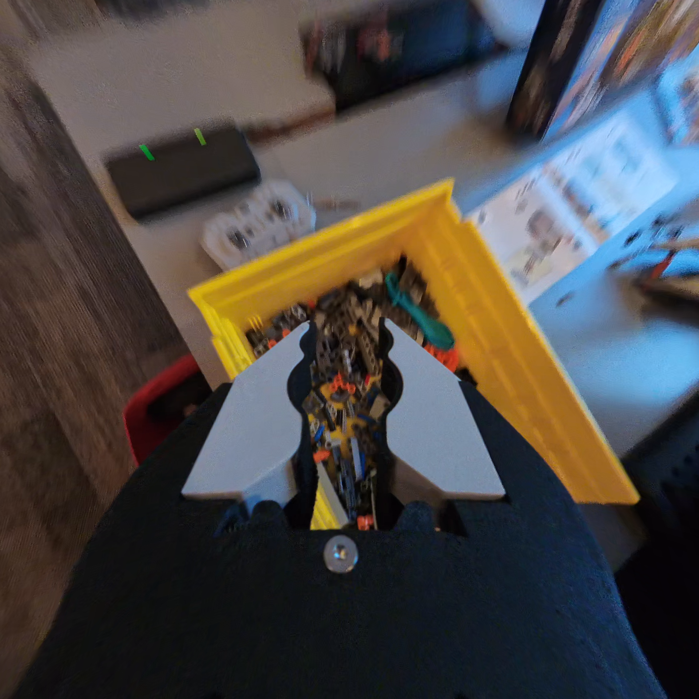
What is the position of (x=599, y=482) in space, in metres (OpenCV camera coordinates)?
(0.198, 0.105, 0.232)

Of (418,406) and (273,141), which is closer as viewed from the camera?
(418,406)

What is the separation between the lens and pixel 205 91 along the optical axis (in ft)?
1.039

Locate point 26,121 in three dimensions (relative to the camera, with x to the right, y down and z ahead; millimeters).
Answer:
(-1065, -751, 965)

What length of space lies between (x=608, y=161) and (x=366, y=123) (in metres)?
0.335

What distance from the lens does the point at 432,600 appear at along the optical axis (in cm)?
4.5

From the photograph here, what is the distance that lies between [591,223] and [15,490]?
1418 mm

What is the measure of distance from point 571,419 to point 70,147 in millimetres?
1517

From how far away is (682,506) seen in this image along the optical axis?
0.311 meters

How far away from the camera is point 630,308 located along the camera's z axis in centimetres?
37.0

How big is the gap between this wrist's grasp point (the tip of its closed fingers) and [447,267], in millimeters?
160

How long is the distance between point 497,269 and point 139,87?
0.401 meters

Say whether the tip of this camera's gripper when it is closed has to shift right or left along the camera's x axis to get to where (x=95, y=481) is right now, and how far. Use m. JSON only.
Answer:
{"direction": "left", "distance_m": 0.732}

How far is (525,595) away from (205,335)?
11.45 inches

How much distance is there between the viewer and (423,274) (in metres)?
0.300

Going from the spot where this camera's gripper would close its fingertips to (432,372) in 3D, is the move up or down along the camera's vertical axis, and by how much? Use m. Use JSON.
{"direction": "down", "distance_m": 0.022}

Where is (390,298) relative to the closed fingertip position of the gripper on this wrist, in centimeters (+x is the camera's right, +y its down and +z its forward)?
(4.3, -3.9, 15.0)

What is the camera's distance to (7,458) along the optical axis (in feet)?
2.696

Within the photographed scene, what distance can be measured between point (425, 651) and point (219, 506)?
44mm

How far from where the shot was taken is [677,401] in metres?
0.359

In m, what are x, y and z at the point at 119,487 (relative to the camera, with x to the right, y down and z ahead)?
(-0.671, 0.402, 0.855)

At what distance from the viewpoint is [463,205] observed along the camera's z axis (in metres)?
0.352

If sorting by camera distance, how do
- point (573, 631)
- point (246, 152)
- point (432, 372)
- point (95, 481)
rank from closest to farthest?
point (573, 631) → point (432, 372) → point (246, 152) → point (95, 481)

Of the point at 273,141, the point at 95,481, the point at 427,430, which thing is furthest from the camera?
the point at 95,481

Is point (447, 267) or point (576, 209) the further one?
point (576, 209)

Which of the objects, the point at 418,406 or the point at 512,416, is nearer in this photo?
the point at 418,406

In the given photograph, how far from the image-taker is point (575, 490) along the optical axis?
10.10 inches
